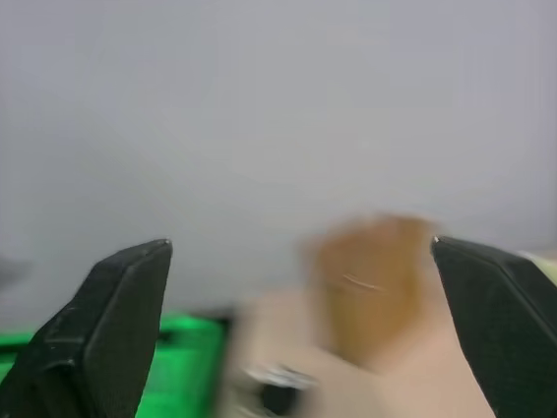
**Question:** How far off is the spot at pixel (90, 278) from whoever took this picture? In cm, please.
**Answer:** 7.1 centimeters

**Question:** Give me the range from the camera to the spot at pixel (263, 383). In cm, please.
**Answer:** 37.7 centimeters

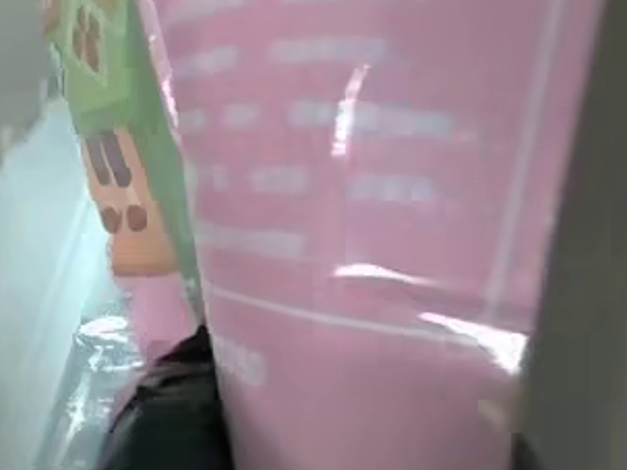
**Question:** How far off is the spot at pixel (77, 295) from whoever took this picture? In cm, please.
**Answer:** 11.6 centimeters

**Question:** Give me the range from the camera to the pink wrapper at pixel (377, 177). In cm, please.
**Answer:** 5.7 centimeters

